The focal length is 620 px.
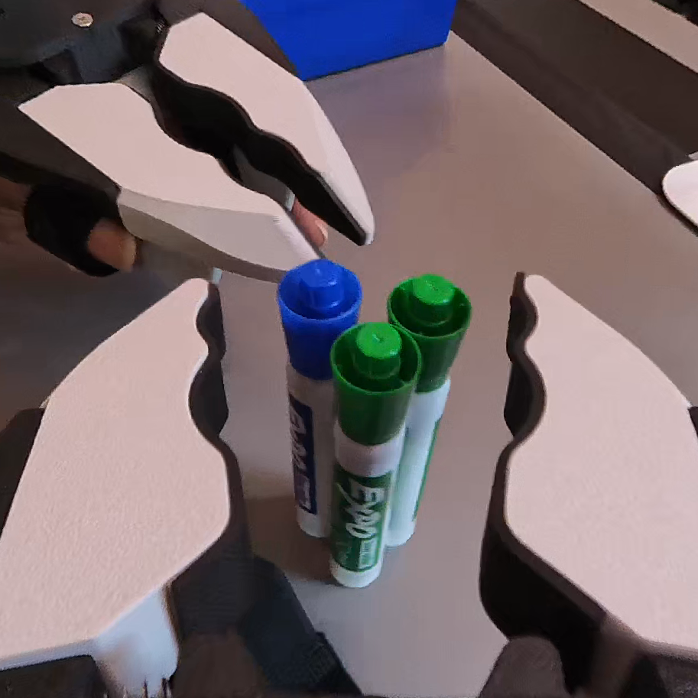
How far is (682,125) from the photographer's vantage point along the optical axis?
39.3cm

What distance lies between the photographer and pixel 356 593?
0.209m

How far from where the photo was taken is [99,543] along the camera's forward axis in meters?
0.073

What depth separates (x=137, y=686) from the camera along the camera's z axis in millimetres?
69

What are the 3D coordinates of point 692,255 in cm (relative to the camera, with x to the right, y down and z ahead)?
(18.0, -4.9, 31.5)

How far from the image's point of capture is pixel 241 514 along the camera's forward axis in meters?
0.078

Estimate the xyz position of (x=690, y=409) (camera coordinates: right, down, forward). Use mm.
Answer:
(50, 9, 89)

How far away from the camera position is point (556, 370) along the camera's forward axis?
0.320 feet

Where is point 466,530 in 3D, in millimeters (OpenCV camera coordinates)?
(43, 65, 223)

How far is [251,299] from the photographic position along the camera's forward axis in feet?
0.946

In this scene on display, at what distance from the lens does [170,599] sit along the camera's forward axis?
6.8 centimetres

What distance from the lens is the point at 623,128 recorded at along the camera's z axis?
38.8 cm
